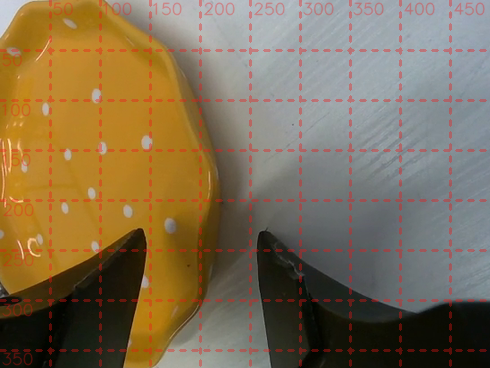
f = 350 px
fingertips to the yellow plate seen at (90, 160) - 3.3 inches
